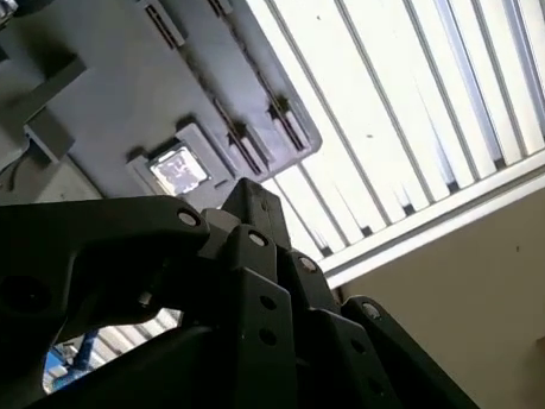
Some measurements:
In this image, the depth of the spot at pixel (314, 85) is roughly 0.351 meters.
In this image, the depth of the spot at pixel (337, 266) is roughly 0.436 meters.
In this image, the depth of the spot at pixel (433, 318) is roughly 1.239 meters.
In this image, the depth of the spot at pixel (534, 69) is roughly 0.360 meters.
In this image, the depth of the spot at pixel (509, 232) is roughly 1.083 meters.
